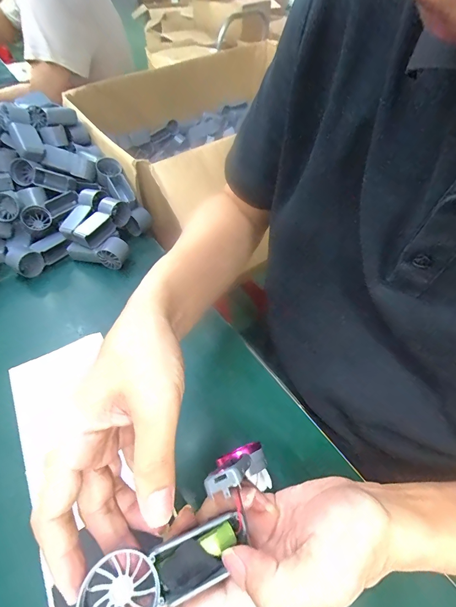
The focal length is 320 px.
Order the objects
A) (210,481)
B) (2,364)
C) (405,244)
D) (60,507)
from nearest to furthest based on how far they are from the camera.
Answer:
(60,507)
(210,481)
(405,244)
(2,364)

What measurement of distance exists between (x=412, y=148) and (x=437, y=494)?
0.23 metres

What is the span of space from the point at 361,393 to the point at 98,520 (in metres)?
0.24

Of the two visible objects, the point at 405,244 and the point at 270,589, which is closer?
the point at 270,589

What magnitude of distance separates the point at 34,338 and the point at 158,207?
294 mm

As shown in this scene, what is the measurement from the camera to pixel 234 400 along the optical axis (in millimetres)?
357

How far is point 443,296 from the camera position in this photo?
0.22m

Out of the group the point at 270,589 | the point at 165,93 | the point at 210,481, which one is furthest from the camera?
the point at 165,93

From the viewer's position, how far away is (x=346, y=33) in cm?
20.5

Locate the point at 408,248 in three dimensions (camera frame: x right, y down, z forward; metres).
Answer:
(0.122, -0.037, 0.213)

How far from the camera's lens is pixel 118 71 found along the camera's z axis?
2.754ft

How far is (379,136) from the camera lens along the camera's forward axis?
0.679 feet

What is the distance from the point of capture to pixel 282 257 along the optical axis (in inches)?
12.91

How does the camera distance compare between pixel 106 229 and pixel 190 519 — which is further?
pixel 106 229

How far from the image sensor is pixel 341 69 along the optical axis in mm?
215

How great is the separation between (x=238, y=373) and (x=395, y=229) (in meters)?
0.23

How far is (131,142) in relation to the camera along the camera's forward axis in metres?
0.86

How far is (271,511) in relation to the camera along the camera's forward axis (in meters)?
0.21

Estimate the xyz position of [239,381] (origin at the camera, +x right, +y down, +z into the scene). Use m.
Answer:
(0.013, 0.093, 0.373)

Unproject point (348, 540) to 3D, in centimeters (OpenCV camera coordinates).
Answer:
(6.0, 11.7, 15.7)

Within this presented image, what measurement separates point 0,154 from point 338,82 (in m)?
0.53

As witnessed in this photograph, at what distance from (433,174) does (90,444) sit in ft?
0.82

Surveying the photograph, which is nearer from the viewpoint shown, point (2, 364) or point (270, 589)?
point (270, 589)
